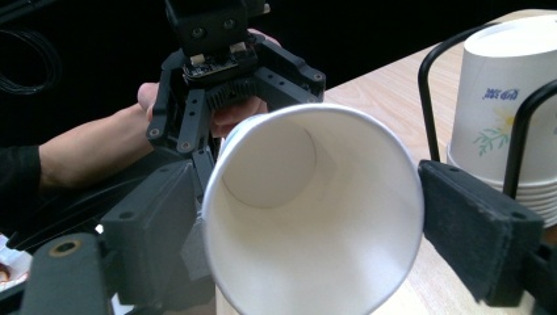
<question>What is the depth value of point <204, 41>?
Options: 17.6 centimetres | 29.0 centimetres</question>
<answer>17.6 centimetres</answer>
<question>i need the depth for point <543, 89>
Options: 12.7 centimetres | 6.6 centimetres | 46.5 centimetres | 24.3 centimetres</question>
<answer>12.7 centimetres</answer>
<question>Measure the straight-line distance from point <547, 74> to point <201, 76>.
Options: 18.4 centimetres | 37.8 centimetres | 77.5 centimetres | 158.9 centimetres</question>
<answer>18.4 centimetres</answer>
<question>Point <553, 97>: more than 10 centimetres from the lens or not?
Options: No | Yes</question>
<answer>Yes</answer>
